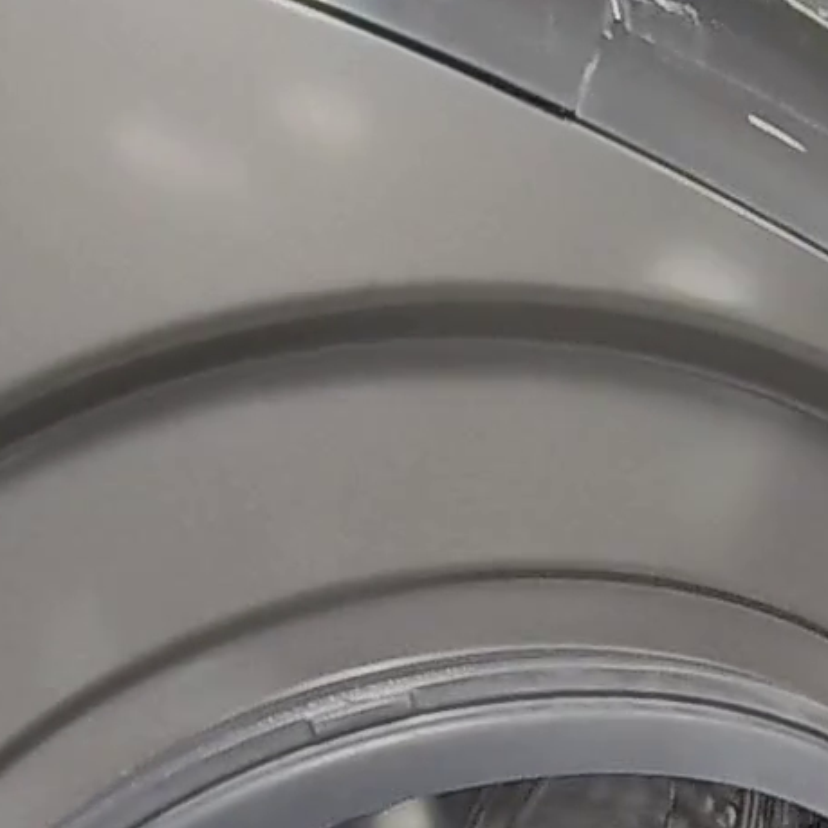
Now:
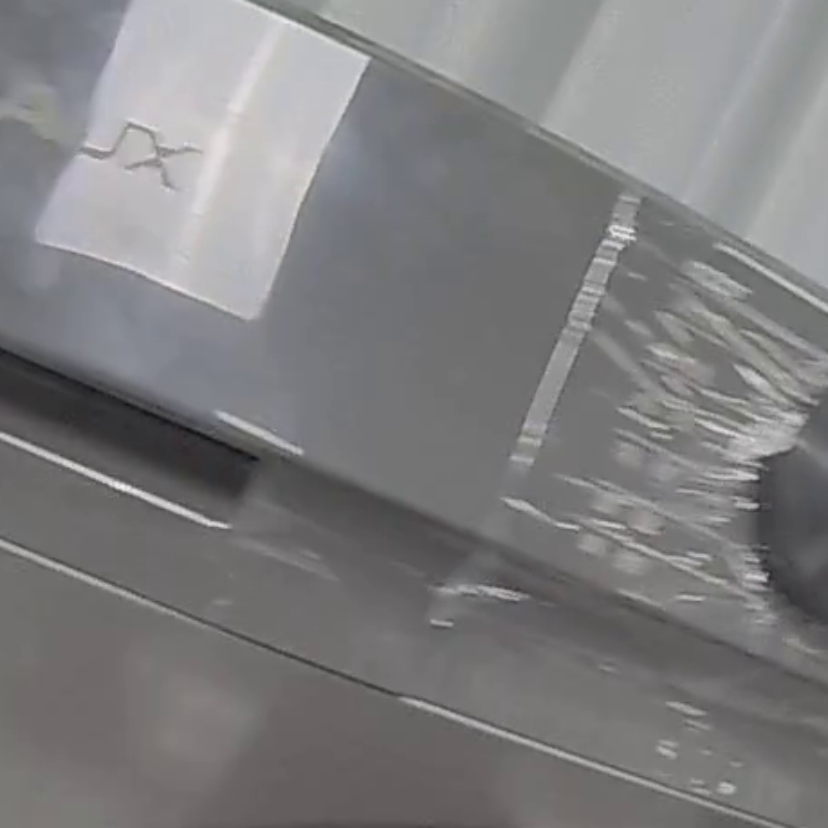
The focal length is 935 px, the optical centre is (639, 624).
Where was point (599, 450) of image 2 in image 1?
out of view
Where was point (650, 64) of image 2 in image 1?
out of view
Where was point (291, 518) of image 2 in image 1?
out of view
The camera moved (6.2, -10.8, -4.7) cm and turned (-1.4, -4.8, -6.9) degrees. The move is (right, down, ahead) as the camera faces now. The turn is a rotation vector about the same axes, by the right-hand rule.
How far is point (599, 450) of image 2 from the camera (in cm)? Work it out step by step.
In image 1: out of view, so can't triangulate
Depth ≈ 19.4 cm
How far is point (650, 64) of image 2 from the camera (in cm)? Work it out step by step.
In image 1: out of view, so can't triangulate
Depth ≈ 69.8 cm
